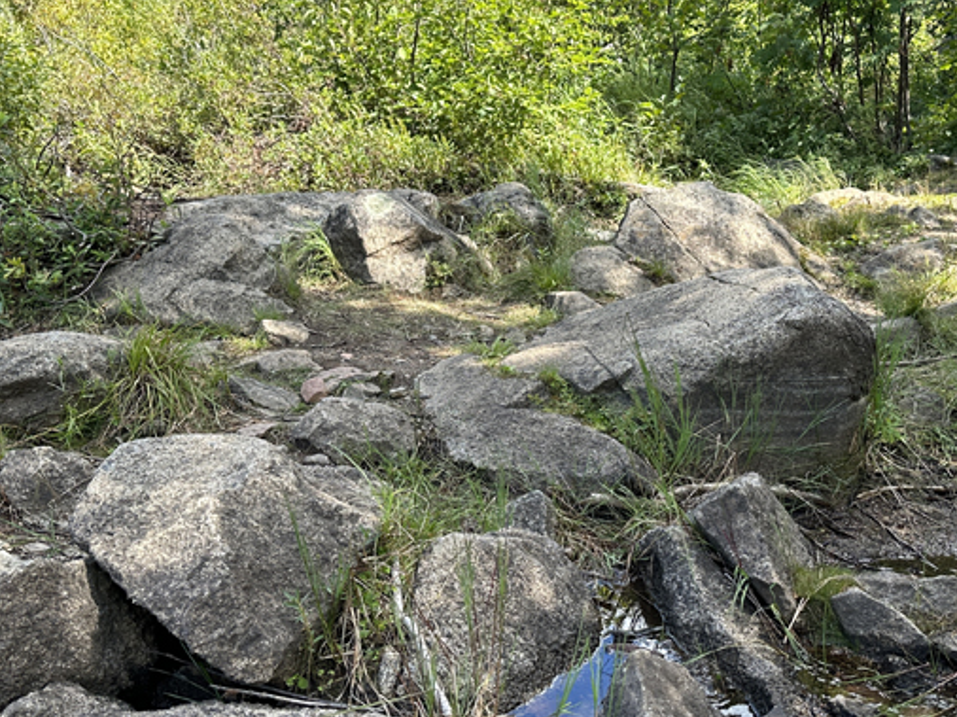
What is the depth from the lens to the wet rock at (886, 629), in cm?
307.0
